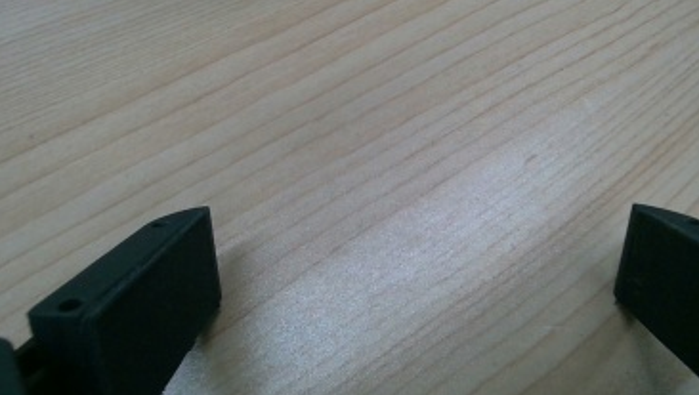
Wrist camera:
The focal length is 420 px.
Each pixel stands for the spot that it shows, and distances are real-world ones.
* **distance the spot at [83, 199] to the spot at [434, 75]:** 12.5 centimetres
* **the spot at [413, 334] z-depth:** 11.6 centimetres
* **distance between the spot at [434, 102] and the spot at [495, 155]:** 2.9 centimetres
